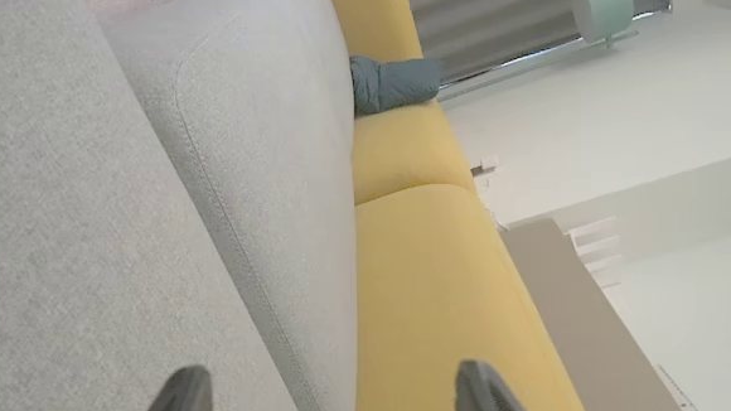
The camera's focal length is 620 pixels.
Of point [369, 24] and point [429, 212], which is a longer way from the camera?
=> point [369, 24]
Depth reading at point [15, 66] in meters? Round it.
=> 0.3 metres
Length of the straight line joining point [429, 212] and point [106, 285] in meters? Round it.
=> 1.3 metres
